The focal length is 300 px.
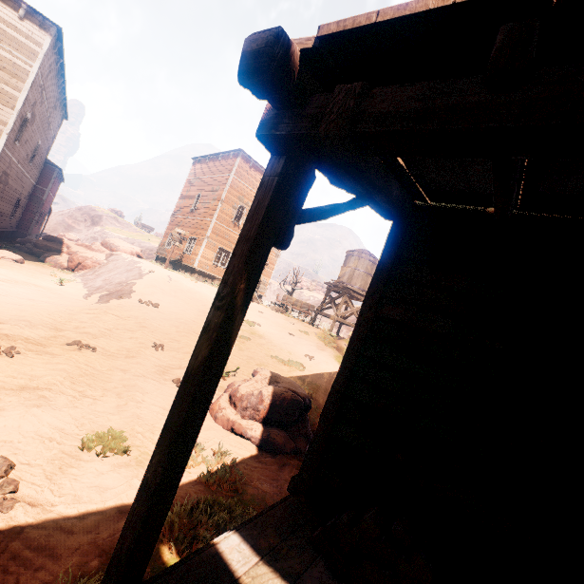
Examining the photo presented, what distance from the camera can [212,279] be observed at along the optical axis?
25.6 metres

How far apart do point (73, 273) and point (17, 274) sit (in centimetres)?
544

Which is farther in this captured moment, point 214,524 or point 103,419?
point 103,419

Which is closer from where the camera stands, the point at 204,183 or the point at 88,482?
the point at 88,482

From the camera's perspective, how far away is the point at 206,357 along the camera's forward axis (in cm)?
163

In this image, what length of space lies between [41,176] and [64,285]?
18066 mm

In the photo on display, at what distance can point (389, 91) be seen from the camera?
1.22 metres

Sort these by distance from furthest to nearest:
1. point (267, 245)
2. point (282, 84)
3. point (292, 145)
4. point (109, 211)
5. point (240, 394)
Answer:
point (109, 211), point (240, 394), point (267, 245), point (292, 145), point (282, 84)

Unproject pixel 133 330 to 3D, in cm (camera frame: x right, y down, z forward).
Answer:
(-513, 126, 975)

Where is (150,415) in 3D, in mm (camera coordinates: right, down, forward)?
(-2591, 2257, 5503)

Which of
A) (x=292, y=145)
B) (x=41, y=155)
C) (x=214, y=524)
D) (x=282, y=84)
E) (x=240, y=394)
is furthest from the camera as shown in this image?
(x=41, y=155)

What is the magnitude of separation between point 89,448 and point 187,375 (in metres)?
3.42

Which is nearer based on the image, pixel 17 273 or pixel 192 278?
pixel 17 273

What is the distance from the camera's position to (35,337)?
278 inches

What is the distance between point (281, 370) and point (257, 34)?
1099 cm

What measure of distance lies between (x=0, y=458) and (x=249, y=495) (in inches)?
116

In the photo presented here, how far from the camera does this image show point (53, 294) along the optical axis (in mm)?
11698

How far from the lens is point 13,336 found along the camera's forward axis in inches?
262

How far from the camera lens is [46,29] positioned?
14.0 meters

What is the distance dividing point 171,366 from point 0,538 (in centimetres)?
606

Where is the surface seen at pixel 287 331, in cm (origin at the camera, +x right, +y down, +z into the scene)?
(-30, 239, 1811)

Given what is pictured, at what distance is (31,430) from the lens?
12.7 ft

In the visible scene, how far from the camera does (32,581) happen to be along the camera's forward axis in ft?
7.32
